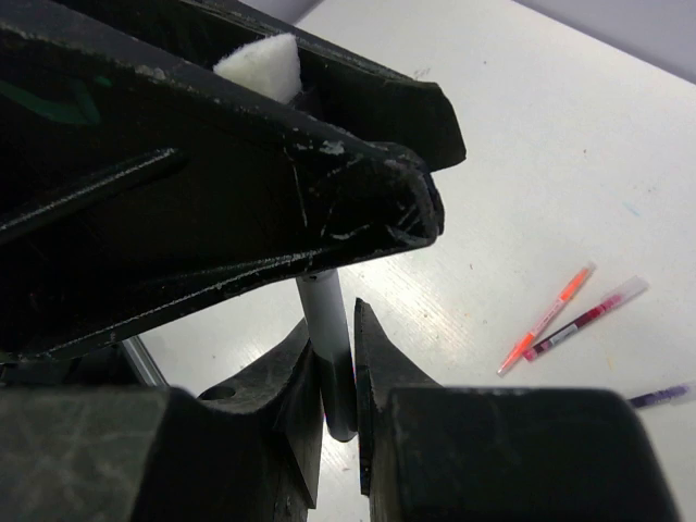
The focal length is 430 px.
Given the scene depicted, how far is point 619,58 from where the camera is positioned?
53.0 centimetres

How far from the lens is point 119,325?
0.074 metres

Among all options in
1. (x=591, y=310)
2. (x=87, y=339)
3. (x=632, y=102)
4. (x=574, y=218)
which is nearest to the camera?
(x=87, y=339)

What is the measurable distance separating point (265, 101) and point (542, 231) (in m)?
0.474

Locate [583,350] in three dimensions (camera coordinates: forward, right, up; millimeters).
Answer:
(421, 226, -92)

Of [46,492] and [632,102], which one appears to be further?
[632,102]

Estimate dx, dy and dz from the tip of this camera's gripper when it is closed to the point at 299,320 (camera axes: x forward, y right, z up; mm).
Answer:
(361, -62, -55)

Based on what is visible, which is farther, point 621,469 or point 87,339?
point 87,339

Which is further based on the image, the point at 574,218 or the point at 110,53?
the point at 574,218

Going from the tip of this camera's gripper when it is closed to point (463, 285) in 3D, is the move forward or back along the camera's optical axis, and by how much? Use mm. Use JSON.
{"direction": "forward", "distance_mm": 326}

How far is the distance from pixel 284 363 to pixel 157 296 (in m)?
0.031

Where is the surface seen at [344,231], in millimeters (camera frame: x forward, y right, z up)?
(61, -2, 4)

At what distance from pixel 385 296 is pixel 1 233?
0.440 metres

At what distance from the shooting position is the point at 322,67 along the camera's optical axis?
6.6 cm

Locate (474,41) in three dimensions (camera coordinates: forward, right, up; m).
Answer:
(0.597, 0.167, 0.305)

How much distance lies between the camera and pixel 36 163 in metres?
0.064

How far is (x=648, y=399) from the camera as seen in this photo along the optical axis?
387mm

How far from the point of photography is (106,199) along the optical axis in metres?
0.065

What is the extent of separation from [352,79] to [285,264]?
0.030 metres

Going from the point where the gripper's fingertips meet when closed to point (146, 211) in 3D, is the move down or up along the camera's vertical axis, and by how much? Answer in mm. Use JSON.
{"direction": "up", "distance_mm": 26}

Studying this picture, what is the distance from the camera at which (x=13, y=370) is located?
1.328 feet

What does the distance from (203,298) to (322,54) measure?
44mm

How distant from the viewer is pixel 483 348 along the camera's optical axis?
44.6 centimetres

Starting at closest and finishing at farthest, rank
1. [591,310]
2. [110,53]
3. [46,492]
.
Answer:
[46,492] → [110,53] → [591,310]

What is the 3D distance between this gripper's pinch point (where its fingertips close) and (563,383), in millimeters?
354

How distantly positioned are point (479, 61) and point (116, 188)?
616 millimetres

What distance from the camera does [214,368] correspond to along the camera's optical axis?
51.5cm
